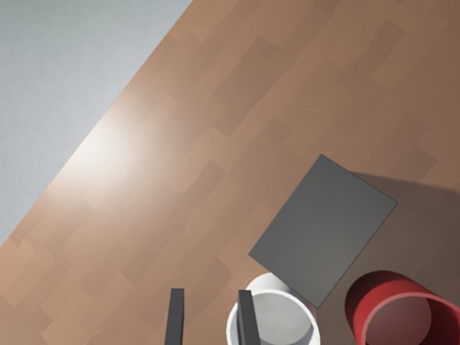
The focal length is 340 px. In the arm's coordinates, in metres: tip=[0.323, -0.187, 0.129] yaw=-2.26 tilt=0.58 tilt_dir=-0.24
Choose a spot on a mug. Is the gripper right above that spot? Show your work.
Mug: at (278, 315)
Where the gripper would land: (264, 248)
Offset right in the picture ≈ 0.009 m
Offset up in the picture ≈ -0.088 m
Picture right, in the arm's axes = (cos(yaw), sin(yaw)) = (cos(-2.26), sin(-2.26)) = (-0.636, -0.772)
Picture up, in the arm's axes = (-sin(yaw), cos(yaw)) = (0.772, -0.636)
Move = offset right × picture right + offset up × picture up = 0.009 × (-0.636, -0.772) + (-0.088) × (0.772, -0.636) = (-0.074, 0.049) m
Target = tip + move = (0.323, -0.187) + (-0.074, 0.049) = (0.249, -0.138) m
Distance to move = √((-0.074)² + 0.049²) = 0.089 m
Lined up (within 0.02 m)? 0.089 ≥ 0.02, so no
